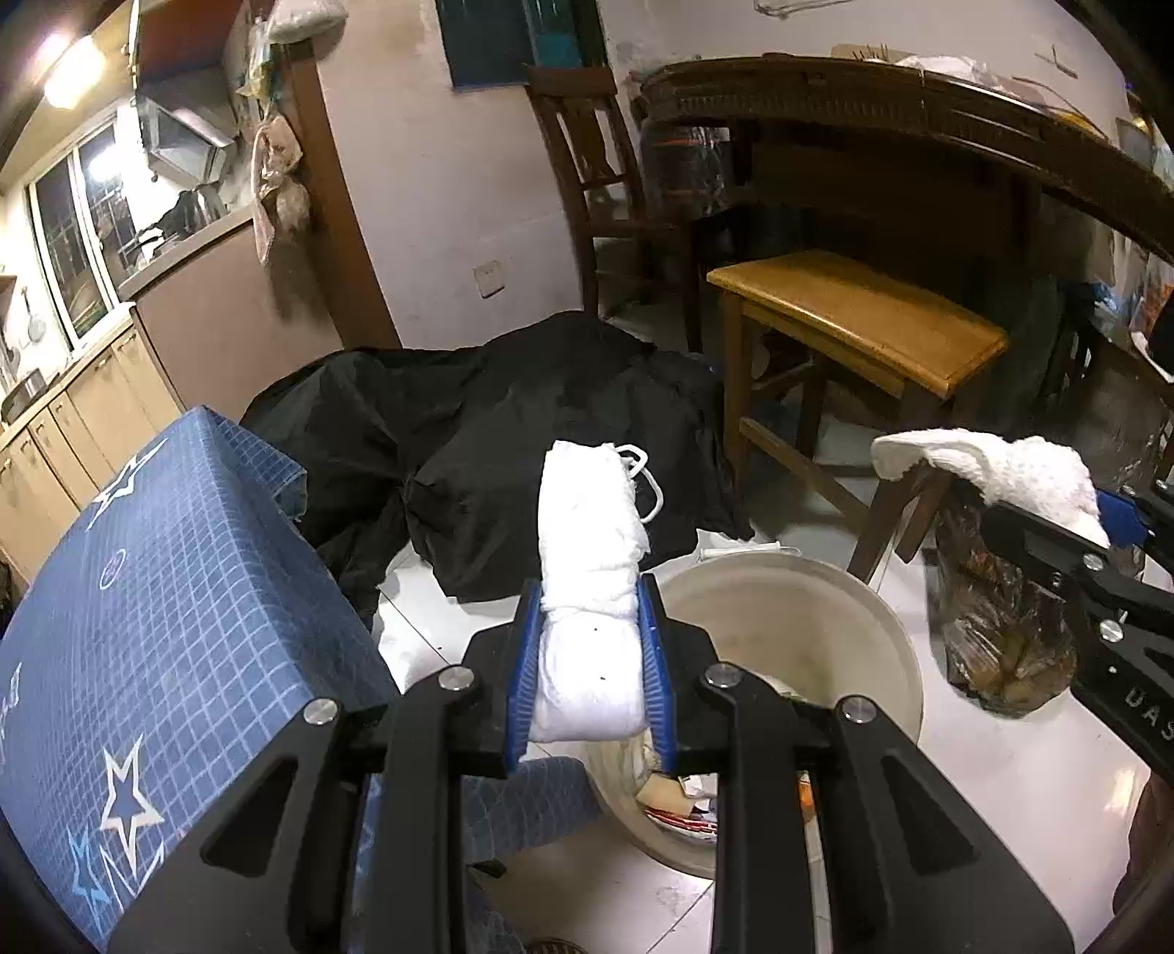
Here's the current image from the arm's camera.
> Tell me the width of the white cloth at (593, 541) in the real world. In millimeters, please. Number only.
21
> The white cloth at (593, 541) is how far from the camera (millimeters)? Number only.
107
